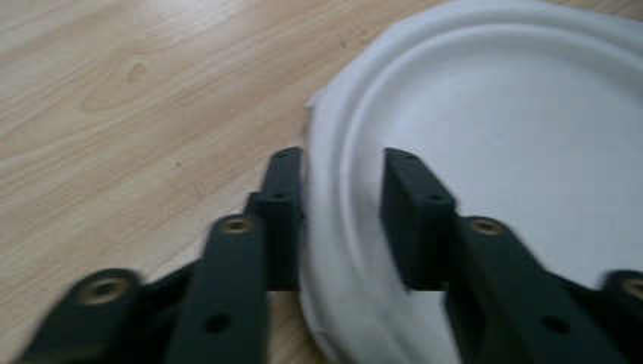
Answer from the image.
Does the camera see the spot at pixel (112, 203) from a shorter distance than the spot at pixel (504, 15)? Yes
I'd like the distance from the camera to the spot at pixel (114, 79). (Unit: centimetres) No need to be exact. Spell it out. Thirteen centimetres
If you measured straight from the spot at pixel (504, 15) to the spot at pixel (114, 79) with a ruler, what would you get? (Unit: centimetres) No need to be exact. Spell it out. Sixteen centimetres
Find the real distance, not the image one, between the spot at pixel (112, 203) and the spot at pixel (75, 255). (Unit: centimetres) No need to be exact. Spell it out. Two centimetres
